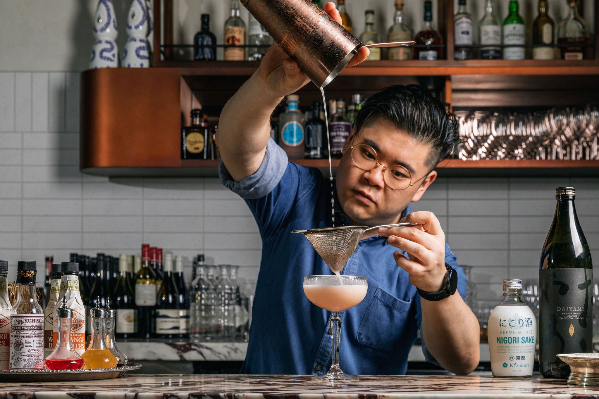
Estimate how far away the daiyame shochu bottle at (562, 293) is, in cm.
114.0
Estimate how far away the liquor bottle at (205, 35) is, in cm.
301.0
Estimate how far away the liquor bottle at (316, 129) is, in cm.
285.2
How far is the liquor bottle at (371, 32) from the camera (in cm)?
300.2
